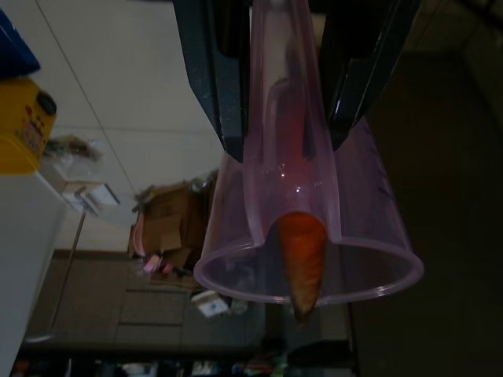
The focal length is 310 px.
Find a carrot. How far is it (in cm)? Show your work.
Position in the image: (302, 262)
Endpoints: (285, 268), (324, 261)
Size in pixels = √((324 − 285)² + (268 − 261)²) = 40 px
Real size ≈ 1.4 cm
Distance from the camera = focal length × real size ÷ size in pixels = 310 × 1.4 ÷ 40 = 10.8 cm
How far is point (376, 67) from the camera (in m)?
0.066
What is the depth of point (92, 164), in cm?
127.9
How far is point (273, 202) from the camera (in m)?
0.082
